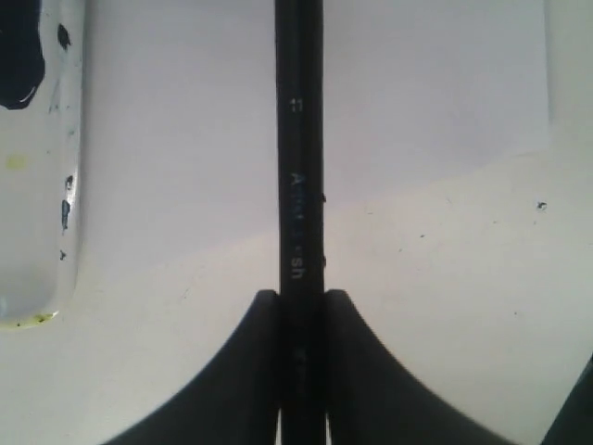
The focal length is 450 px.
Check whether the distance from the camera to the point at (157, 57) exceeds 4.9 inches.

Yes.

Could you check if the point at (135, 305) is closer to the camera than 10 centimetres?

No.

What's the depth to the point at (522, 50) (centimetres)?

About 19.1 centimetres.

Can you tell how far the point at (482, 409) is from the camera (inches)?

Somewhere near 10.9 inches.

